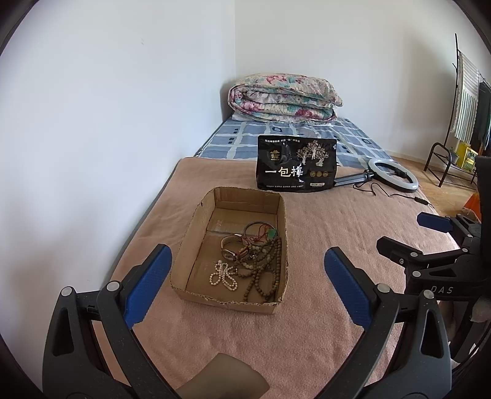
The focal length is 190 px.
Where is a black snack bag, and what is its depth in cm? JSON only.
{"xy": [295, 164], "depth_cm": 51.0}
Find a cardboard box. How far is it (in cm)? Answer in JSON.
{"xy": [226, 209], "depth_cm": 45.8}
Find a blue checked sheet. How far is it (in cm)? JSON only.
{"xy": [234, 140], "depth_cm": 89.9}
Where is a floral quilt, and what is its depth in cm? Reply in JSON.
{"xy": [278, 97], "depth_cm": 106.7}
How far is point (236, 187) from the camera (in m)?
0.433
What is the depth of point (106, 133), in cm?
29.6
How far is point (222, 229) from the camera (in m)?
0.406
